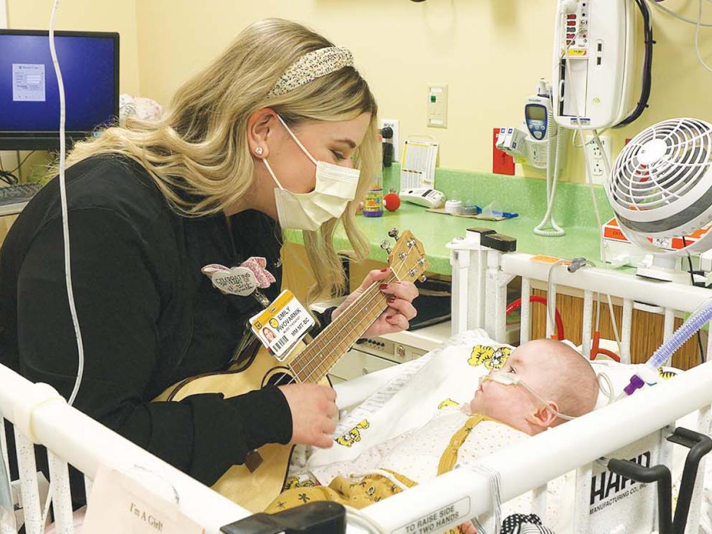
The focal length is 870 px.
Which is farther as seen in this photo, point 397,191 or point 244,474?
point 397,191

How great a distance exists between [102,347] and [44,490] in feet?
0.87

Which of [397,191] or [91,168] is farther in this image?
[397,191]

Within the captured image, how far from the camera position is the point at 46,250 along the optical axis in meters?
1.15

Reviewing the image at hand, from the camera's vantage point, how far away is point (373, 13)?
2918 millimetres

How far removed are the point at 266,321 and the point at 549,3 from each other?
5.00 feet

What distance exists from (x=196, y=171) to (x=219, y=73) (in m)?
0.18

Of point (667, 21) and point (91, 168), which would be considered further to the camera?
point (667, 21)

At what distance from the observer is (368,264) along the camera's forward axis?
259cm

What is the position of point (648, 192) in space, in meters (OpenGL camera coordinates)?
(0.47, 0.12, -1.39)

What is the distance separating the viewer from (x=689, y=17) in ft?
7.10

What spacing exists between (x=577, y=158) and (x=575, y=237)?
253 mm

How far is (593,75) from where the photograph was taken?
2264 mm

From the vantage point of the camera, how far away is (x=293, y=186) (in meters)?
1.43

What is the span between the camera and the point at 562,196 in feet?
8.19

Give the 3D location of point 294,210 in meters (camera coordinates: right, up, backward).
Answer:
(-0.10, 0.09, -1.46)

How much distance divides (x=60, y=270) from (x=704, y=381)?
0.83 m

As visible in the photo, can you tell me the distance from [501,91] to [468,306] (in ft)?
3.46

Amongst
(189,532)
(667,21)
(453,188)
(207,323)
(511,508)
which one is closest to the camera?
(189,532)

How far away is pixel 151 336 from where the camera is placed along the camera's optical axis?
4.04 feet

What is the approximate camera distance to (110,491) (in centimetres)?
77

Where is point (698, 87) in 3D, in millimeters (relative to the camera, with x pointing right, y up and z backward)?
(860, 450, -2188)

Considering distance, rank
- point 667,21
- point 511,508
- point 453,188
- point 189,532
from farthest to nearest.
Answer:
1. point 453,188
2. point 667,21
3. point 511,508
4. point 189,532
